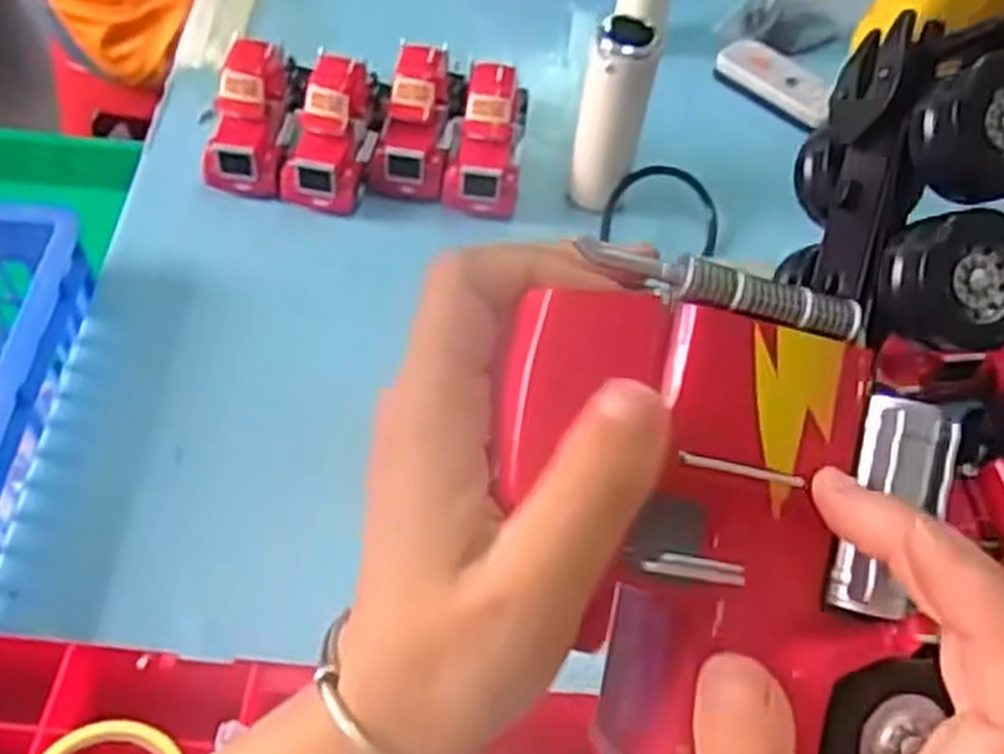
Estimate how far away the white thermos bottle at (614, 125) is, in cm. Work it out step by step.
Edge pixels: (634, 17), (586, 209)
Actual size ≈ 19.8 cm
Apparent size = √((634 − 586)² + (209 − 17)²) = 198 px
Focal length ≈ 970 px
Depth = focal length × actual size / apparent size = 970 × 19.8 / 198 = 97.0 cm
